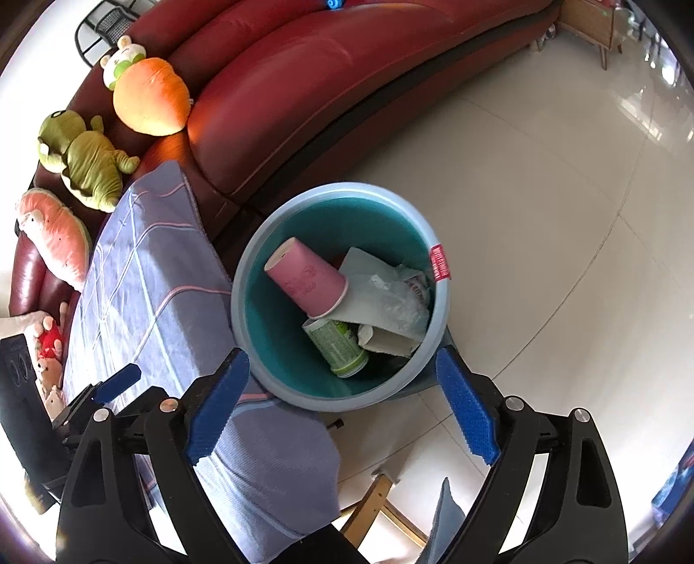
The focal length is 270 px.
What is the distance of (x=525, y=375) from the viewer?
0.485 meters

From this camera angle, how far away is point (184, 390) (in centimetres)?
21.2

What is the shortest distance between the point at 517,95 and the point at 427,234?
37.39 inches

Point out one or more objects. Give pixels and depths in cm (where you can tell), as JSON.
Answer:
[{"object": "green plush", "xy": [86, 162]}, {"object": "pink plush", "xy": [54, 238]}, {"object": "orange plush", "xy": [150, 98], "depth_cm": 50.2}]

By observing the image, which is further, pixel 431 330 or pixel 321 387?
pixel 321 387

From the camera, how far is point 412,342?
0.296 m

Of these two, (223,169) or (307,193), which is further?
(223,169)

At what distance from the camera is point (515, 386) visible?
1.597ft

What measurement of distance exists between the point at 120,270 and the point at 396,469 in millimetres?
745

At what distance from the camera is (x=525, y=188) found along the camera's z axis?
58.2 cm

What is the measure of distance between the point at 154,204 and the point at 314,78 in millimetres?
390

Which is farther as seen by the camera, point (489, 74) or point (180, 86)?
point (489, 74)

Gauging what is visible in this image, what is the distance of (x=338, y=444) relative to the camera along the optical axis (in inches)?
24.15

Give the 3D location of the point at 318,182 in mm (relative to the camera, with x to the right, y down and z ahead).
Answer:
(-62, -245, 641)

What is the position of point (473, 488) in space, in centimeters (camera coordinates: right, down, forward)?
(32.3, 51.4, 44.7)

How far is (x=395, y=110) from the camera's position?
57.1 cm

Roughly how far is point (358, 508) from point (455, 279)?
563mm

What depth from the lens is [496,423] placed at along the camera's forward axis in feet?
0.200
